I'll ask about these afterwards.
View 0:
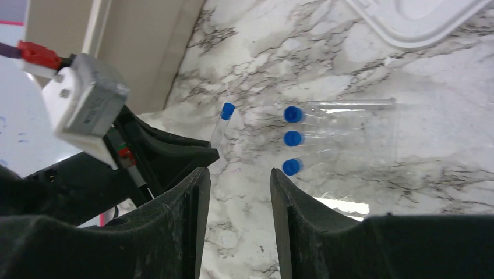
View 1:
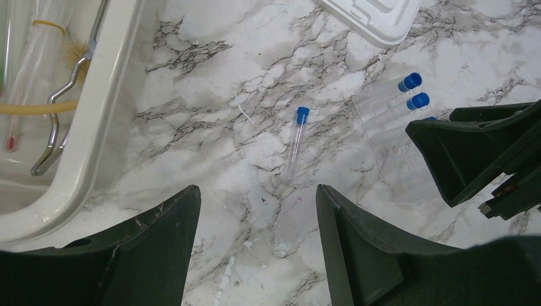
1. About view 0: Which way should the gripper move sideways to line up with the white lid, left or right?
right
